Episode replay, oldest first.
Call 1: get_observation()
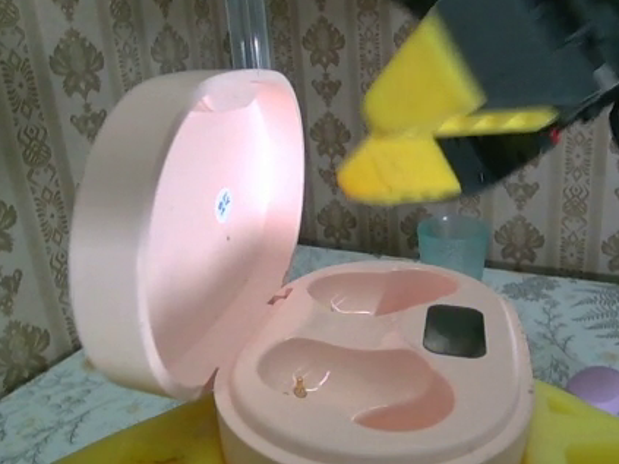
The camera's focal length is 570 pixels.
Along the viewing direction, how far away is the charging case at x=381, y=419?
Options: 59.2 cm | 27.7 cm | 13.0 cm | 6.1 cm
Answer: 6.1 cm
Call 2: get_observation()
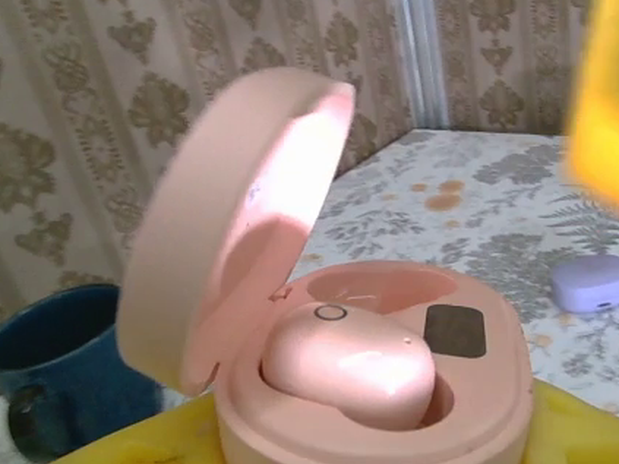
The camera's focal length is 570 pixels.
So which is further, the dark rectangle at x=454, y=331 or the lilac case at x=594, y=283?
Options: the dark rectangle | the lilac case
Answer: the lilac case
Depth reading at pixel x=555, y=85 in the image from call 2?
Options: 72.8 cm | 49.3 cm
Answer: 72.8 cm
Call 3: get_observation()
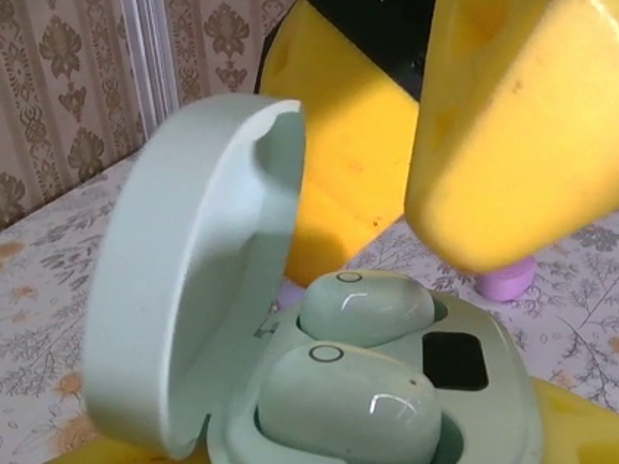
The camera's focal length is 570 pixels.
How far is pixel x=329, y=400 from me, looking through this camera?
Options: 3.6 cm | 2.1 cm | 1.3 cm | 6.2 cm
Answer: 6.2 cm
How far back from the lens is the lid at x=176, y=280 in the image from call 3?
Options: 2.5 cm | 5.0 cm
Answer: 5.0 cm
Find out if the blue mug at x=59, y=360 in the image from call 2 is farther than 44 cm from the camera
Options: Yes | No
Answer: No
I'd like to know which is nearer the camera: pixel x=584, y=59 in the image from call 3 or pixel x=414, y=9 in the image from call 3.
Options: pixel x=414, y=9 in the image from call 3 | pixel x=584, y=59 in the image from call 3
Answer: pixel x=584, y=59 in the image from call 3
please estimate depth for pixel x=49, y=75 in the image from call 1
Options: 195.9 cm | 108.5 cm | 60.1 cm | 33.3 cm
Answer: 60.1 cm
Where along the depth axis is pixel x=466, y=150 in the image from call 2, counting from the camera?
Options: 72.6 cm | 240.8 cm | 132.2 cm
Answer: 72.6 cm
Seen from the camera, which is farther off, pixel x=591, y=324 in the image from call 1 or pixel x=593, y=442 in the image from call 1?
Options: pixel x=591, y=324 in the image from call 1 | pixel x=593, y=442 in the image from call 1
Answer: pixel x=591, y=324 in the image from call 1
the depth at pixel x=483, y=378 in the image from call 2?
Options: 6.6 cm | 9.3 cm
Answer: 6.6 cm
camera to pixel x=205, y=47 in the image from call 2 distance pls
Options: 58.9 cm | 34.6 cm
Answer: 58.9 cm
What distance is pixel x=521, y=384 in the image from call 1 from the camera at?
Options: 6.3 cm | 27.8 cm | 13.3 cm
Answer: 6.3 cm
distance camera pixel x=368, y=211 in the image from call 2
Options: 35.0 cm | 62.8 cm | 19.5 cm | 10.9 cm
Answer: 62.8 cm
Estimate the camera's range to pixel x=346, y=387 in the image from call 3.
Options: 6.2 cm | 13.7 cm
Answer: 6.2 cm
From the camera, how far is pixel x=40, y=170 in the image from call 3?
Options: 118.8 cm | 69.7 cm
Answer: 69.7 cm
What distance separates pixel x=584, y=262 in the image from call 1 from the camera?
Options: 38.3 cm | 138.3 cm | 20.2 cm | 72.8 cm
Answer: 72.8 cm
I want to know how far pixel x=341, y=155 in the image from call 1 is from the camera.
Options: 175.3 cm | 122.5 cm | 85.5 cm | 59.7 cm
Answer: 85.5 cm
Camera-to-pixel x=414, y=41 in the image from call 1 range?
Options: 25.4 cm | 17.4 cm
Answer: 17.4 cm
